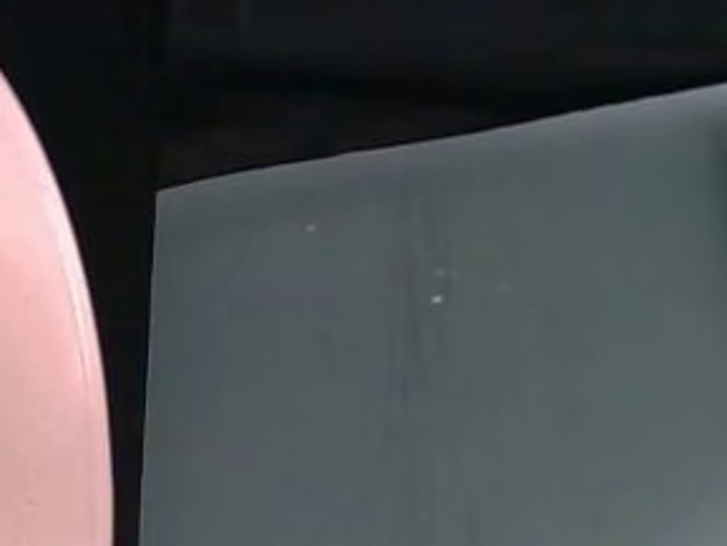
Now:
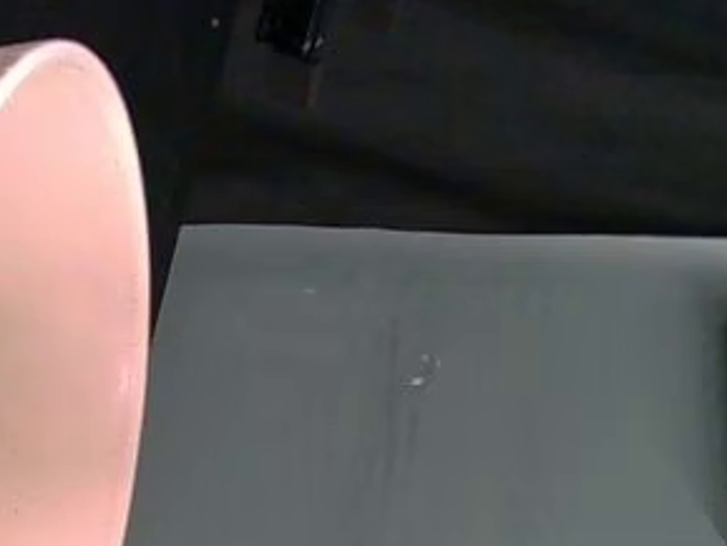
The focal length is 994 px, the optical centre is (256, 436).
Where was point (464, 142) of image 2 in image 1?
[436, 39]
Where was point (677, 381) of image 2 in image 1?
[707, 242]
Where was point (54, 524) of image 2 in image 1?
[32, 545]
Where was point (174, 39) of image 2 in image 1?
out of view
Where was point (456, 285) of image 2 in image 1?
[457, 191]
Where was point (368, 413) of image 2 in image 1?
[392, 341]
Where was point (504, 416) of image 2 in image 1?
[532, 316]
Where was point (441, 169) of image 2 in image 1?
[418, 73]
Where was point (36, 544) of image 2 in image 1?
out of view
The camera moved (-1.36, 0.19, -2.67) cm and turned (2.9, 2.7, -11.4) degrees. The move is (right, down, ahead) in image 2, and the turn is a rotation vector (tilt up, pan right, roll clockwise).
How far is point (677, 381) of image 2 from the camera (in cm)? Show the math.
Match in image 1: (707, 242)
Lens distortion: small
With the camera's turn undone = (707, 242) rotated by (-2.9, -2.7, 11.4) degrees = (673, 382)
Shift in x = 673 - 677 = -4 px, too small to triangulate
Depth ≈ 90.2 cm
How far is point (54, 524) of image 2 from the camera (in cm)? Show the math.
Match in image 1: (32, 545)
Lens distortion: small
With the camera's turn undone = (32, 545) rotated by (-2.9, -2.7, 11.4) degrees = (-42, 545)
Shift in x = -42 - 54 = -96 px
Pixels from centre = -42 - 256 = -298 px
Depth = (focal length · move right - pixels from centre · move ahead) / shift = (994 · (-1.36) - (-298) · (-2.67)) / (-96) = (-1351.84 - 795.66) / (-96) = -2147.5 / (-96) = 22.4 cm
